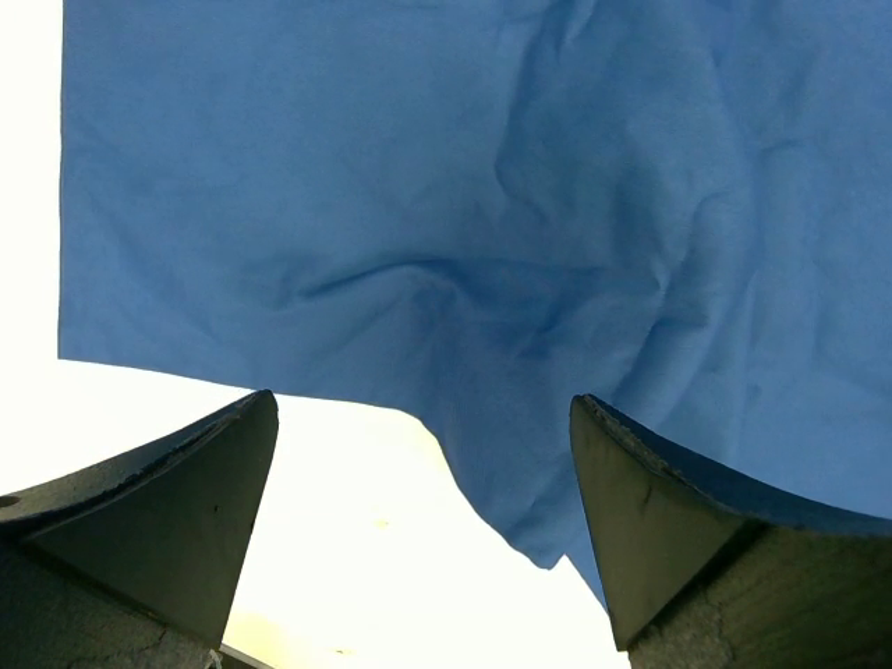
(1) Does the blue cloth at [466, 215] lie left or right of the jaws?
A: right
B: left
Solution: A: right
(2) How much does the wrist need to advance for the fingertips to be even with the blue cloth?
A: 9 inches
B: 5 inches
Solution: B: 5 inches
